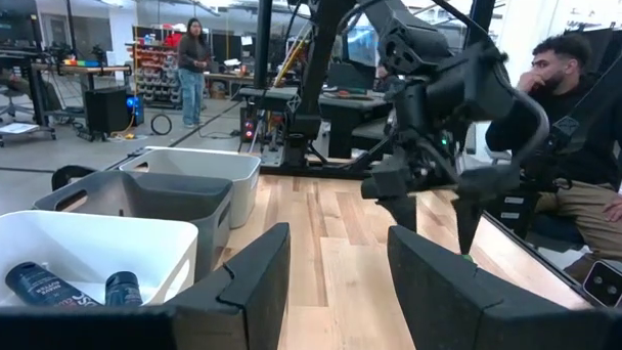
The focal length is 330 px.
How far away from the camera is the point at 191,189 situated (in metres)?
0.509

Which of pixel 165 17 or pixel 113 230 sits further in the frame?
pixel 165 17

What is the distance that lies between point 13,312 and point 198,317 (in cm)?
1.9

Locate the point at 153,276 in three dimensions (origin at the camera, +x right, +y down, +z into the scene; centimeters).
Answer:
(-16.9, 10.9, 35.2)

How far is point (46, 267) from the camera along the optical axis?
1.133ft

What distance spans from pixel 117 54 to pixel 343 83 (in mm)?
3800

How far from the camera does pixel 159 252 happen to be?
1.145 ft

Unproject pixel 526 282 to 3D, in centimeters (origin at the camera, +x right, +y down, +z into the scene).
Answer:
(27.4, 13.7, 41.7)

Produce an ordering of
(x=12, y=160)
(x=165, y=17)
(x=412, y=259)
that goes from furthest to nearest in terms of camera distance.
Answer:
1. (x=165, y=17)
2. (x=12, y=160)
3. (x=412, y=259)

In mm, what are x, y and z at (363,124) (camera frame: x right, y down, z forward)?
(173, -166, 1094)

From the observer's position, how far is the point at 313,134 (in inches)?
30.30

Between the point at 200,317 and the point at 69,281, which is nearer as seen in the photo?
the point at 200,317

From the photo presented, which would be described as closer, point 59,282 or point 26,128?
point 59,282

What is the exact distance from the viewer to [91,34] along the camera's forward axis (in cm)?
380.6

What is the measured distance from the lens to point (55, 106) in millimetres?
3546

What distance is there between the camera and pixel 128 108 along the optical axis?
362.9 cm

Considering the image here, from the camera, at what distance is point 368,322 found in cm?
34.7

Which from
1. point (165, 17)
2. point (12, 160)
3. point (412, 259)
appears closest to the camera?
point (412, 259)

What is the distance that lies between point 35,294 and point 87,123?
3.842 meters

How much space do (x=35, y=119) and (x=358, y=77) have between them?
149.36 inches

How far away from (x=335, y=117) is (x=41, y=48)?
12.441 ft

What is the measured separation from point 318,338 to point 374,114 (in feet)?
2.931

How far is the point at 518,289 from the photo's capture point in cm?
6.5
